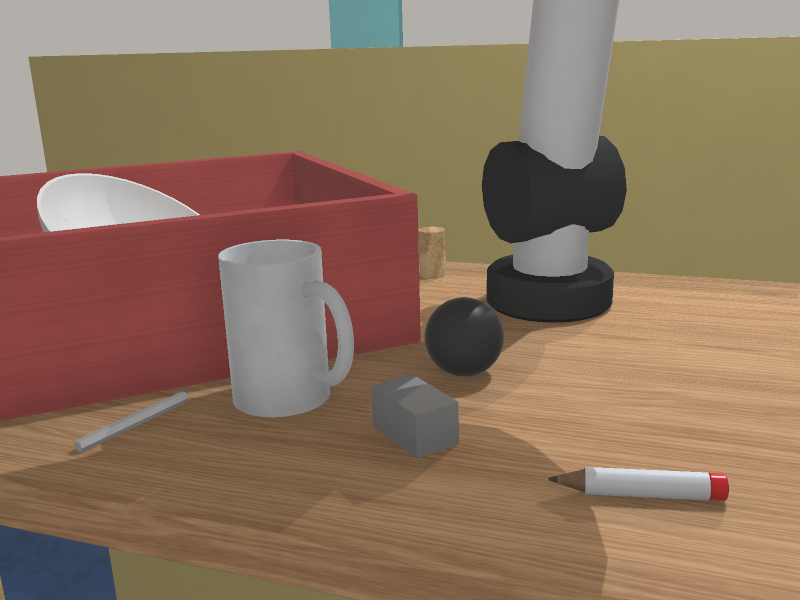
What depth does the camera see the block at [415, 415] at?

0.465m

The cylinder at [432, 252] is how far from the camera?

0.814m

How far is the mug at [281, 327] from where the picture was taken?

0.513m

How far does the mug at [281, 327] sit from the cylinder at [432, 252]?

0.326m

Along the viewing direction, how far away is the ball at [464, 336]?

0.553m

delta depth point [82, 211] vs point [373, 291]?

0.109m

Which of the two, point [631, 45] or point [252, 591], is further from the camera?

point [252, 591]

